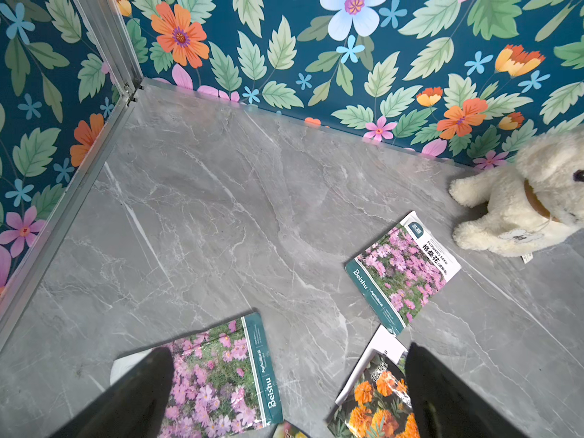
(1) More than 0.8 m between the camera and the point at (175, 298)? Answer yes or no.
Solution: No
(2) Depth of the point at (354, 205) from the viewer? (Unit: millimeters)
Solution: 417 mm
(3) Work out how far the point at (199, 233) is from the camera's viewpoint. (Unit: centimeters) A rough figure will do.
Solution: 35 cm
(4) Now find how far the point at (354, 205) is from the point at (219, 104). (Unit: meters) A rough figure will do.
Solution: 0.30 m
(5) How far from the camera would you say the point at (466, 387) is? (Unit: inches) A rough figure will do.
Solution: 3 in
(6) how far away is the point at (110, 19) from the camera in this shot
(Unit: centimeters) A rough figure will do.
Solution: 37 cm
